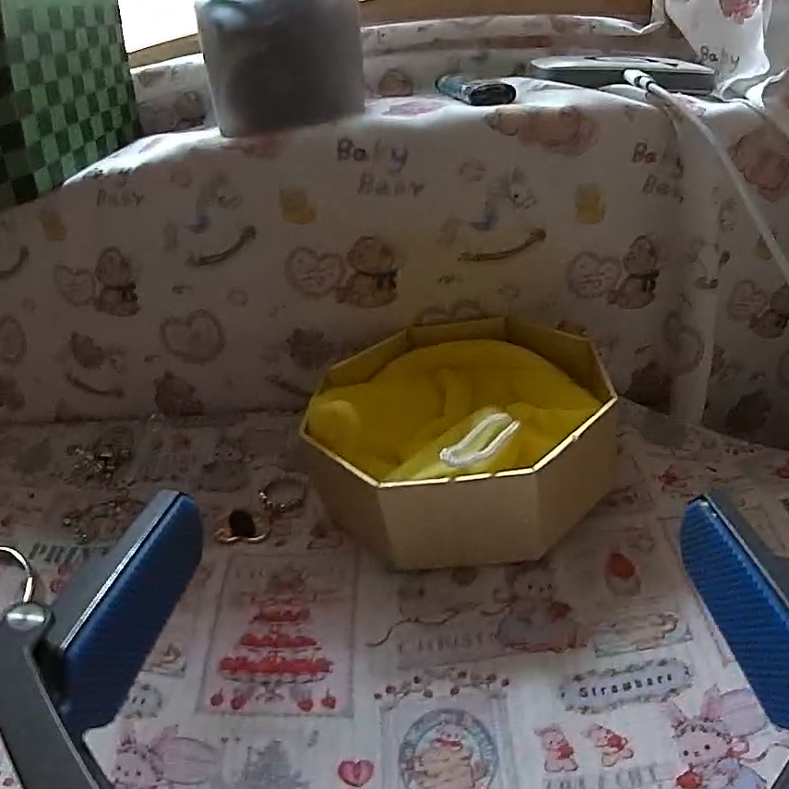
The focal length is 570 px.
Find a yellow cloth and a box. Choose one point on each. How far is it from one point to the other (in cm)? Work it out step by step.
Yellow cloth: pixel (393, 424), depth: about 23.3 cm
Box: pixel (506, 515), depth: about 17.3 cm
Difference in the image plane: about 4.6 cm
Depth difference = 23.3 - 17.3 = 6.0 cm
Total distance = sqrt(difference in the image plane^2 + depth difference^2) = sqrt(4.6^2 + 6.0^2) = 7.6 cm
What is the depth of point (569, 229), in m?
0.246
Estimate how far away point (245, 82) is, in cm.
22.9
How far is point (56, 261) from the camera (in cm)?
23.9
